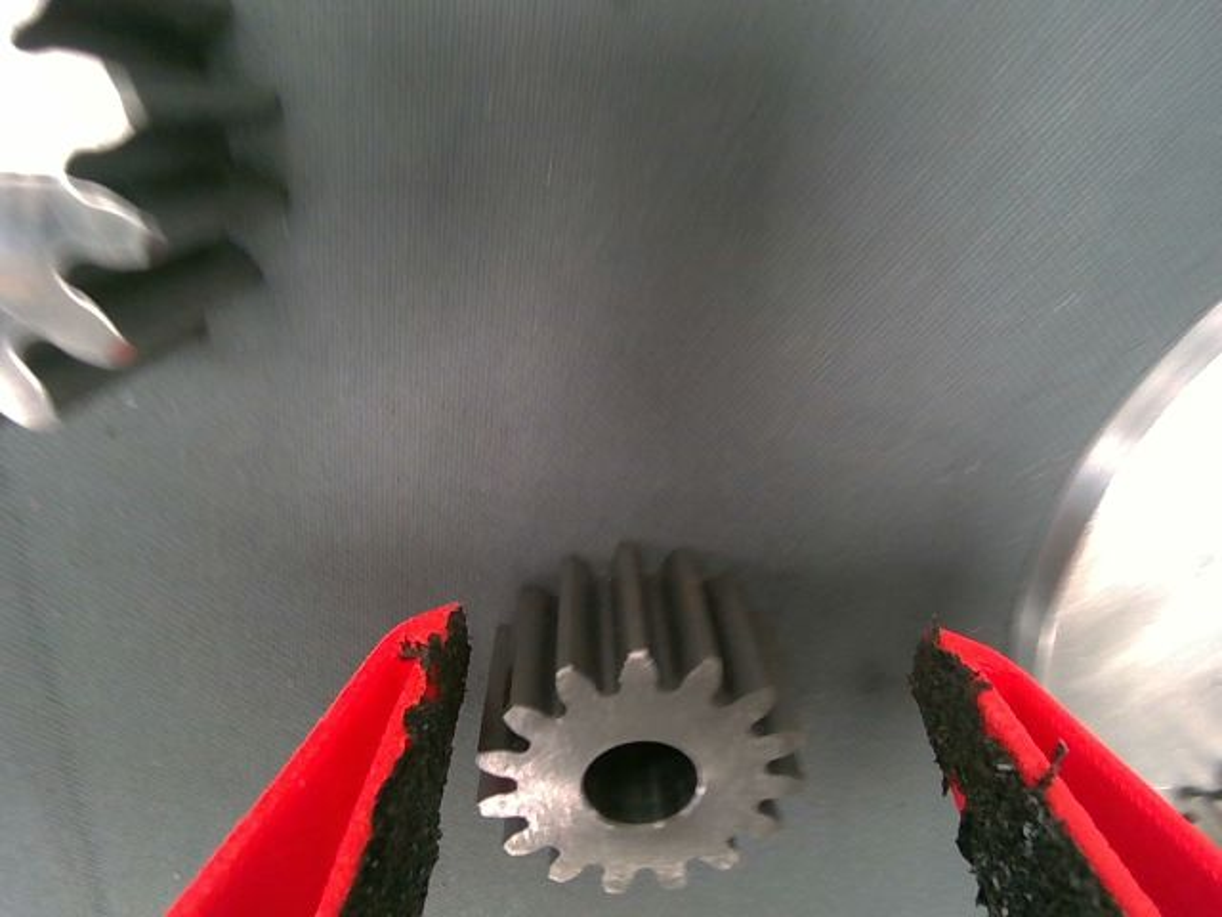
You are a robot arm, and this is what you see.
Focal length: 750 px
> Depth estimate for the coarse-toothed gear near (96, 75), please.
5.9 centimetres
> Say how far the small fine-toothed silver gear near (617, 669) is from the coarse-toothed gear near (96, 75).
7.7 centimetres
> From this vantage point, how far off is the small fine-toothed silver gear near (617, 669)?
9.2 centimetres
